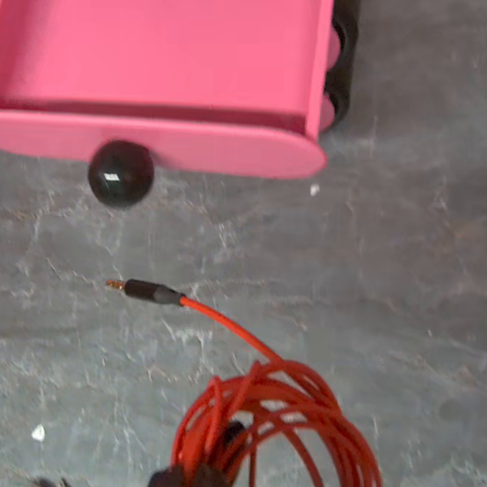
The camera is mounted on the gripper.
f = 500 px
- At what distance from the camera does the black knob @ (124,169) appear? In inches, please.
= 8.6
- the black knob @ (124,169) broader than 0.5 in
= yes
